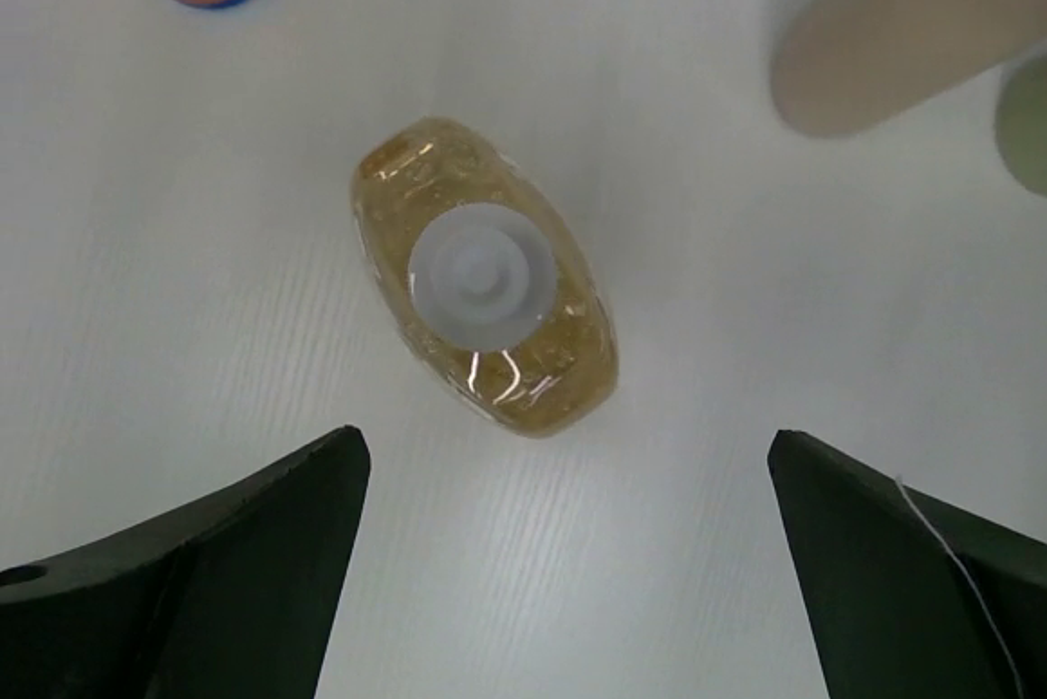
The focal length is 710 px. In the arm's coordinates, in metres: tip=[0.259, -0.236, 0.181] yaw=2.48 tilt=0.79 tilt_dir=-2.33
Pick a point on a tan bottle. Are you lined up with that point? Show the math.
Tan bottle: pixel (482, 275)
Going straight down, the gripper lands at: (558, 427)
Gap right in the picture ≈ -0.017 m
Gap up in the picture ≈ 0.037 m
Picture right, in the arm's axes = (cos(yaw), sin(yaw)) = (cos(2.48), sin(2.48)) = (-0.789, 0.614)
Picture up, in the arm's axes = (-sin(yaw), cos(yaw)) = (-0.614, -0.789)
Move = gap right * picture right + gap up * picture up = -0.017 * (-0.789, 0.614) + 0.037 * (-0.614, -0.789) = (-0.009, -0.040) m
New position = tip + move = (0.259, -0.236) + (-0.009, -0.040) = (0.250, -0.276) m
Length of the move = sqrt((-0.009)^2 + (-0.040)^2) = 0.041 m
Lined up (within 0.02 m)? 0.041 >= 0.02, so no
